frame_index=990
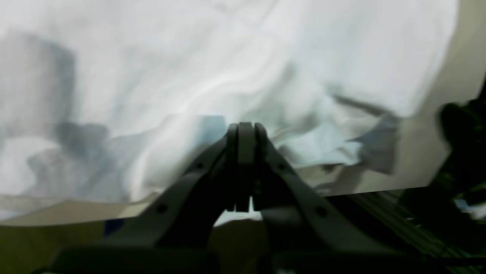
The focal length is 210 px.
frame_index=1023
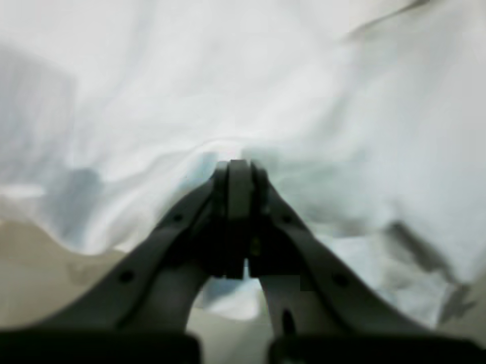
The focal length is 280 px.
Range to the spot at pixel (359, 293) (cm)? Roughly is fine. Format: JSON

{"answer_cm": 6}

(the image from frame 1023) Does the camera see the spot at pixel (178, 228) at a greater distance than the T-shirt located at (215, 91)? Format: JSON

{"answer": false}

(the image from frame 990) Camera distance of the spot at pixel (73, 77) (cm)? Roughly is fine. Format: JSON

{"answer_cm": 12}

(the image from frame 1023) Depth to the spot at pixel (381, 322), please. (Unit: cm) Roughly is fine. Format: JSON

{"answer_cm": 5}

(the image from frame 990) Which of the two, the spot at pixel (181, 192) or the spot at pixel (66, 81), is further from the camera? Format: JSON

{"answer": "spot at pixel (66, 81)"}

